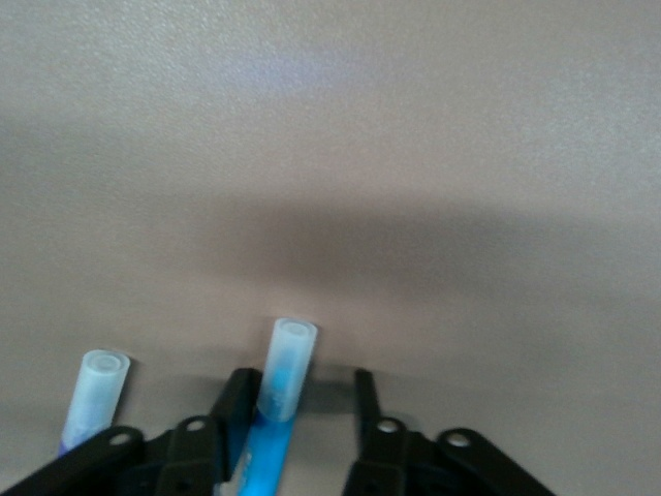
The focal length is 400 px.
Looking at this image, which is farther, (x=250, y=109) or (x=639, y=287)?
(x=639, y=287)

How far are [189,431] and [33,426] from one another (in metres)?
0.090

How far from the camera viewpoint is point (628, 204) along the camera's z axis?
0.143 meters

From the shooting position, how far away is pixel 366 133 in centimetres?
13.4

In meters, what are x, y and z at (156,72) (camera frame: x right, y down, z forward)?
(-0.056, -0.056, 0.127)

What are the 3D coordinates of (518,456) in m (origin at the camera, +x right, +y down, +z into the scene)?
(0.079, 0.088, 0.169)

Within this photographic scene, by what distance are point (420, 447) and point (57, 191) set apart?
143 millimetres

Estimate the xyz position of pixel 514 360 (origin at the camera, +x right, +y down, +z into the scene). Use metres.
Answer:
(0.072, 0.044, 0.157)

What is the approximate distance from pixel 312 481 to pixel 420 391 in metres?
0.061

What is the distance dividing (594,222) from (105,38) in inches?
6.96

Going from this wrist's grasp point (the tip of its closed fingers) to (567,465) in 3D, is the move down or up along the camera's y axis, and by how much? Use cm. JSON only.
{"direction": "down", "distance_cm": 3.4}

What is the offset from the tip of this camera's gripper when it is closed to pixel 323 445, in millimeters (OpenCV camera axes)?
(7, 21, 0)

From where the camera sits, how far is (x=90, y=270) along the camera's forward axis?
5.59 inches

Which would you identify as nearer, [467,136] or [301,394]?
[467,136]

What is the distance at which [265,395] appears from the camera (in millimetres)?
145

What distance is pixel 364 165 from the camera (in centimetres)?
13.6

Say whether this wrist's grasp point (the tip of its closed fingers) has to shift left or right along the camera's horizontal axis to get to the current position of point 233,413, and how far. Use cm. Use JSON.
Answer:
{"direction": "left", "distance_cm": 2.2}

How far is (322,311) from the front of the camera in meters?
0.149

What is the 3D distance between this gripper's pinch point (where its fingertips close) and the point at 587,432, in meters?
0.120

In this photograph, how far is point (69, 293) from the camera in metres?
0.144

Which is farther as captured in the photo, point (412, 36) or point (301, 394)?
point (301, 394)

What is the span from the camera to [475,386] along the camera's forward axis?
0.160 metres

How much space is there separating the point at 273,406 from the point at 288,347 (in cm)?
2.4

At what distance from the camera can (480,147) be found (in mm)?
136

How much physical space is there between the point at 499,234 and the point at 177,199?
115 mm
